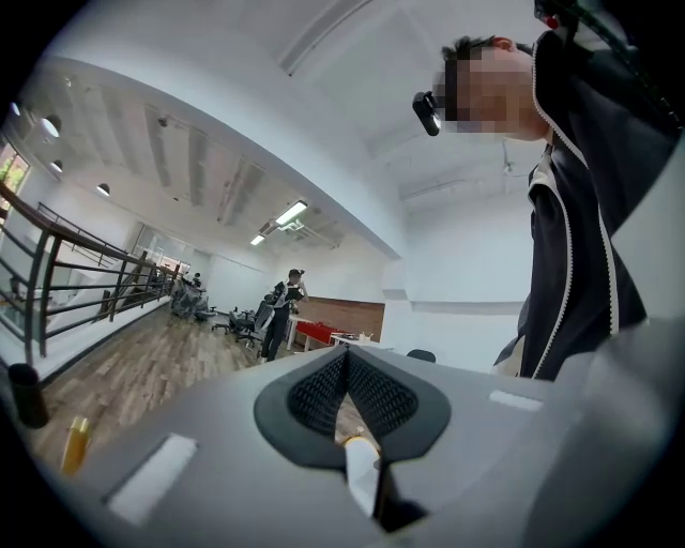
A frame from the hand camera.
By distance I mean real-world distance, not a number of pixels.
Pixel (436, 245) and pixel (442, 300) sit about 2.8 ft from each other.
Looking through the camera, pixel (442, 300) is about 6.5 ft away.
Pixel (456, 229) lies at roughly 7.0 ft from the camera.
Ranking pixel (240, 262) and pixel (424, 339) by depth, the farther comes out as pixel (240, 262).
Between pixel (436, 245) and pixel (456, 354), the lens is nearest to pixel (456, 354).
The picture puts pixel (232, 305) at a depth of 15.1 ft.
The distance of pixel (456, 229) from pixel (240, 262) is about 19.4 ft.
